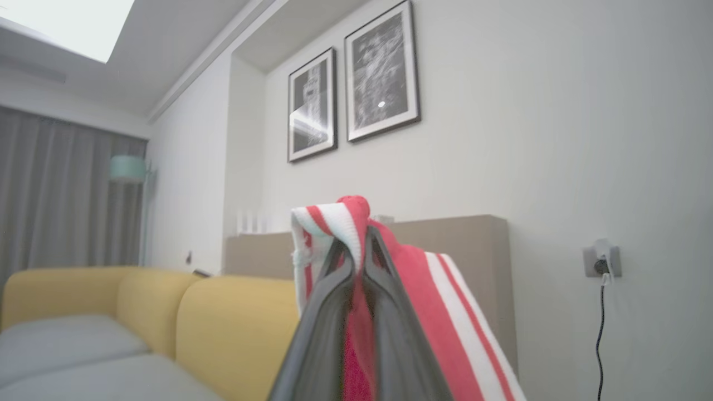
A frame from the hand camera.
Input: Say the depth of the surface at (457, 102). Report lengths in m.
Output: 1.12 meters
Input: In three-dimensional space, how far apart are the surface at (86, 78) and the ceiling panel seen at (62, 25) (m)?
Output: 0.71 meters
Input: What distance separates the ceiling panel seen at (62, 25) from the camera (m)?
Output: 1.70 meters
Input: dist the surface at (240, 76) to the surface at (367, 72) (m)?
Output: 1.05 meters
Input: Would you say the surface at (240, 76) lies more than 1.5 meters from where the camera is?
Output: yes
Input: Between the surface at (86, 78) and the surface at (367, 72), which is further from where the shot was taken?
Output: the surface at (86, 78)
